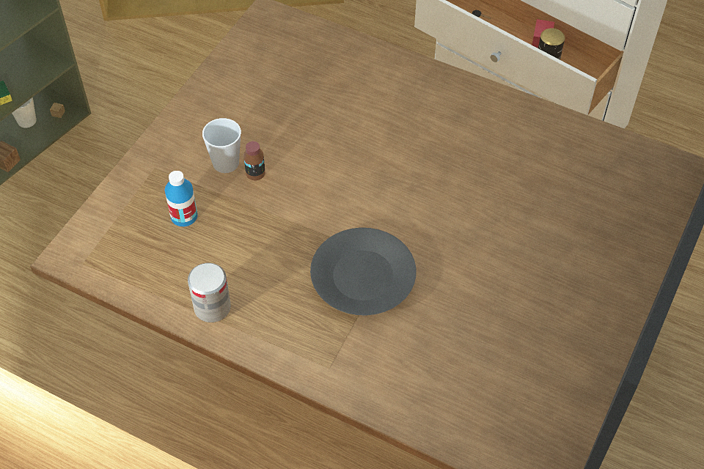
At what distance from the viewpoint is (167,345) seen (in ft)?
9.29

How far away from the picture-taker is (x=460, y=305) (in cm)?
215.7

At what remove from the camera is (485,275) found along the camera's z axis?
220.0 centimetres

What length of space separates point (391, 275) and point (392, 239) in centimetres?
8.1

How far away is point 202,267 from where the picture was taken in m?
2.07

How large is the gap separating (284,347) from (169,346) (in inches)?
32.20

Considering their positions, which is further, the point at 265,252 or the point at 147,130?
the point at 147,130

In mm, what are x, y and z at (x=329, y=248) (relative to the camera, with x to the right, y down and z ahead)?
(-46, 30, 2217)

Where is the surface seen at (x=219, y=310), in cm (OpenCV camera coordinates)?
(-25.9, 14.9, 209.9)

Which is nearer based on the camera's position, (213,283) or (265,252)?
(213,283)

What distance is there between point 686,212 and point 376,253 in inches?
26.58

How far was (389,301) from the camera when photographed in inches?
84.40

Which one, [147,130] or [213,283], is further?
[147,130]

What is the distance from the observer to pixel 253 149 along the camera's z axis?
2.28 meters

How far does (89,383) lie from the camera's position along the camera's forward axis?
276.6 centimetres

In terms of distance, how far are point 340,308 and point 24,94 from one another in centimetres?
141.3

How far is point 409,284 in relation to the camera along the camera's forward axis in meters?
2.16
